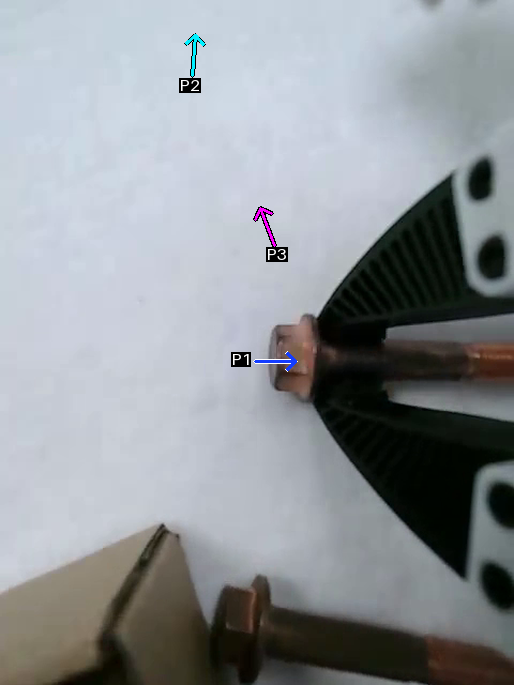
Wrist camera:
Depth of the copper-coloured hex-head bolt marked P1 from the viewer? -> I'd say 11.1 cm.
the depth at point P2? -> Point P2 sits about 13.2 cm away.
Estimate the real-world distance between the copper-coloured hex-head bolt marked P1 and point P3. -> approx 4.4 cm
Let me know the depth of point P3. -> 12.8 cm, roughly.
